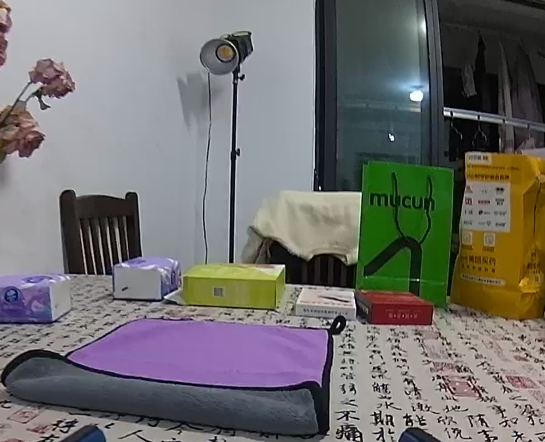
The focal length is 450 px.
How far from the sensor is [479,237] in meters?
0.81

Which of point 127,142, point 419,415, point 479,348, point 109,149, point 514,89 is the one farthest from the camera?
point 514,89

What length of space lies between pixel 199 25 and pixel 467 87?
87.67 inches

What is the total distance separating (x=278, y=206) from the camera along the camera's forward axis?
1.76 metres

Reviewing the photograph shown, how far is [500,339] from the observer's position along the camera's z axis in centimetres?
60.4

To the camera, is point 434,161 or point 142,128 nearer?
point 142,128

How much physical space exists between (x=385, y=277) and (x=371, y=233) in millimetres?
89

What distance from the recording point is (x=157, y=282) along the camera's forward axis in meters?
0.79

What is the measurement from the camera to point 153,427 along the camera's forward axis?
314mm

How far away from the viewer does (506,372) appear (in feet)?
1.51

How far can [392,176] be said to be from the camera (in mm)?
840

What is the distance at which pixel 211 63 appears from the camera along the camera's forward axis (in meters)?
2.02

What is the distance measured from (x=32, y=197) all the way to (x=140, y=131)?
69.4 centimetres

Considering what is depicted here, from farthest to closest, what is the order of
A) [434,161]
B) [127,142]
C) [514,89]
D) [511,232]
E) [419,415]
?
[514,89] > [434,161] > [127,142] > [511,232] > [419,415]

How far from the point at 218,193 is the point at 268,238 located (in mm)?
620

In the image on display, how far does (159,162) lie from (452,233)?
54.12 inches

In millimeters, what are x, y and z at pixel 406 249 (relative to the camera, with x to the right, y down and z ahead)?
(258, 49, 837)

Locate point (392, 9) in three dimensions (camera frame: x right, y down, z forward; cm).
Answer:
(68.7, -127.3, 235.2)

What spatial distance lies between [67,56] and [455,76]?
122.67 inches

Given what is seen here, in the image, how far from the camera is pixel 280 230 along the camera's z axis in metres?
1.71

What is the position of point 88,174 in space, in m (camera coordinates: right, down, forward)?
(-0.587, -0.170, 1.360)

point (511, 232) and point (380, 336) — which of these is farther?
point (511, 232)

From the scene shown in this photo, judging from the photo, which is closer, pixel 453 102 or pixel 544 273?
pixel 544 273
